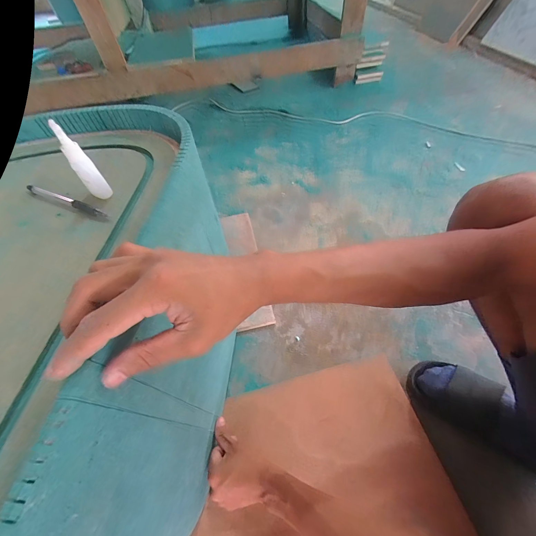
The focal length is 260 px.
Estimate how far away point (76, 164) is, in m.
0.277
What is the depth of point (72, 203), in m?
0.312
